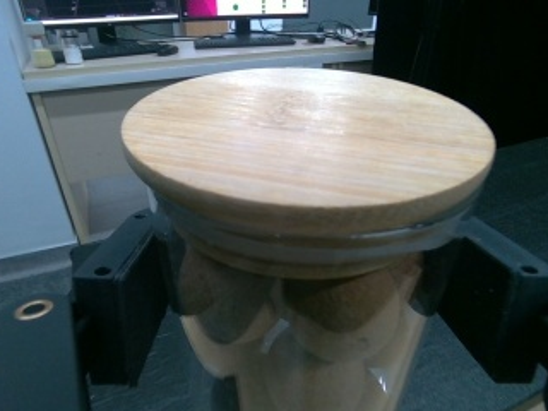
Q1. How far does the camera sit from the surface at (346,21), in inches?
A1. about 80.4 in

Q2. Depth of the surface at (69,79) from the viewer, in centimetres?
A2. about 123.2 cm

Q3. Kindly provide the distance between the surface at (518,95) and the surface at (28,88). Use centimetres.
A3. about 168.3 cm

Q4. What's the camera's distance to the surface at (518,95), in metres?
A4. about 1.337 m

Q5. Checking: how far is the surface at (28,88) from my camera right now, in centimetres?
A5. about 119.8 cm

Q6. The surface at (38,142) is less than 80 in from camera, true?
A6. yes

